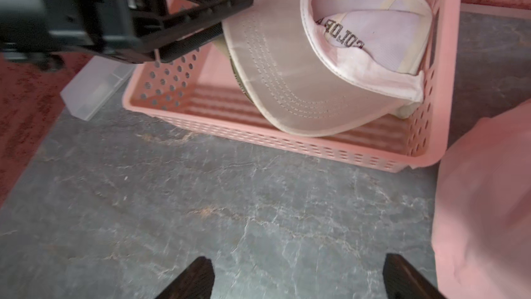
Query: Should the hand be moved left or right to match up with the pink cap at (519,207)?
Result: right
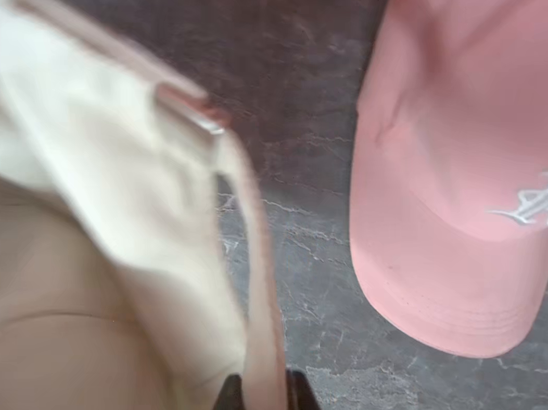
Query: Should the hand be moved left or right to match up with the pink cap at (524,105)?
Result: right
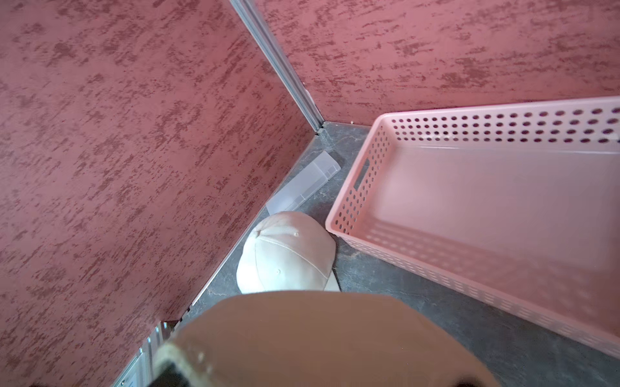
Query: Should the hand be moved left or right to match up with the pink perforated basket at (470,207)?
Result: right
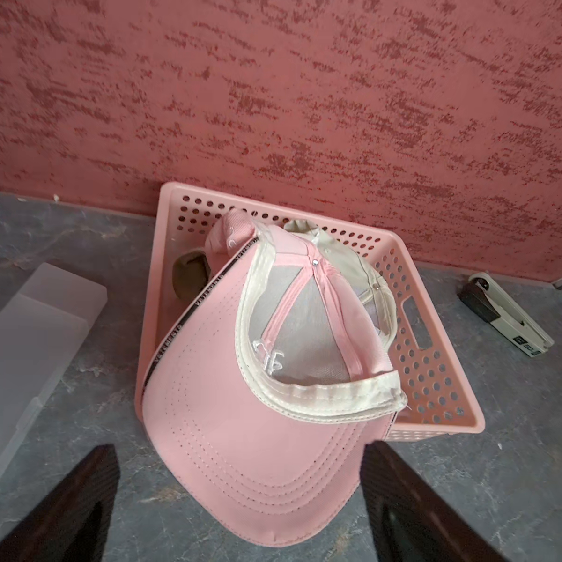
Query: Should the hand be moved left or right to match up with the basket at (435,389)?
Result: right
